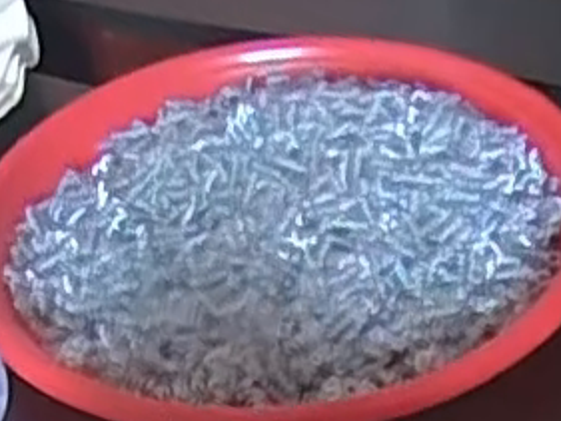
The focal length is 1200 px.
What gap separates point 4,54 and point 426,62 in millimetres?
194

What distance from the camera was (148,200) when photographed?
1.588ft

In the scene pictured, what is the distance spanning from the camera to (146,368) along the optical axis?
15.96 inches

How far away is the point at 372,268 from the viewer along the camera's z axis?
0.43 metres

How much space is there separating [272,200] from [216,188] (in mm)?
32

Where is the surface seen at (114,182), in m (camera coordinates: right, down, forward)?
(-0.068, -0.011, 0.493)

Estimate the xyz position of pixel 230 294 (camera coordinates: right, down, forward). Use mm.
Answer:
(-18, 30, 427)

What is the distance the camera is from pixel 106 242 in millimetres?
466

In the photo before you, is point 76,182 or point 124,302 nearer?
point 124,302

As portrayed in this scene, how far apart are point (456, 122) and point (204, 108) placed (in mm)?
117

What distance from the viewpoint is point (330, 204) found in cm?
45.1

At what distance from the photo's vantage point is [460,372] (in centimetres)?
37.9

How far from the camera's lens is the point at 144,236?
0.47 m

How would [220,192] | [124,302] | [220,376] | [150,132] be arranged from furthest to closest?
[150,132] → [220,192] → [124,302] → [220,376]

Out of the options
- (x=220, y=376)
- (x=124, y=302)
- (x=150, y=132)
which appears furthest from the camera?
(x=150, y=132)

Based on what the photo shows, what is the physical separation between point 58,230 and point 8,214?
0.073ft

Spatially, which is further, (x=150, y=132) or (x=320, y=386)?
(x=150, y=132)

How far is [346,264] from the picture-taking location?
16.90 inches

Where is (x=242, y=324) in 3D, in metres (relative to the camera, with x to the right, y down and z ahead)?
(-0.013, 0.039, 0.410)

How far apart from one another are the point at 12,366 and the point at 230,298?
0.257ft

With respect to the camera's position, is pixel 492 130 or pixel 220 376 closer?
pixel 220 376

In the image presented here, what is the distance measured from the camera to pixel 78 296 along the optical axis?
1.451ft

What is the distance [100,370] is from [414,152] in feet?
0.49
